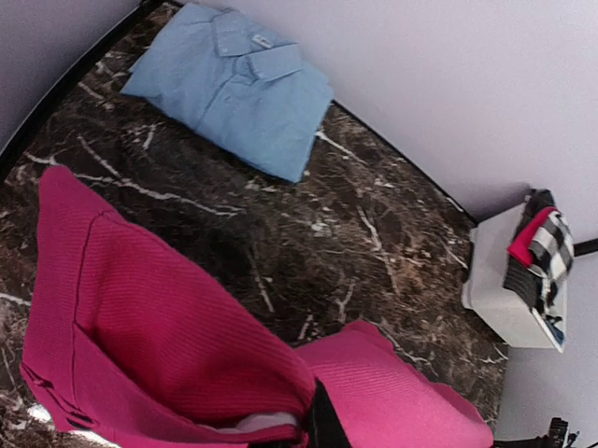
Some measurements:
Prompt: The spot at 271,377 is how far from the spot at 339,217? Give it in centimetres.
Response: They're about 41.5 cm apart.

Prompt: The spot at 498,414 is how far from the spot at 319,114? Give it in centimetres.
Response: They're about 86.4 cm apart.

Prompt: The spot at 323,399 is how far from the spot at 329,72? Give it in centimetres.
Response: They're about 56.0 cm apart.

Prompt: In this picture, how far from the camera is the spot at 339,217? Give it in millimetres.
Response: The camera is 492 mm from the spot at 339,217.

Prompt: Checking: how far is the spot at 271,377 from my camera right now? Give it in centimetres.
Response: The depth is 8.8 cm.

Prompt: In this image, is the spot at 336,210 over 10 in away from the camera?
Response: yes

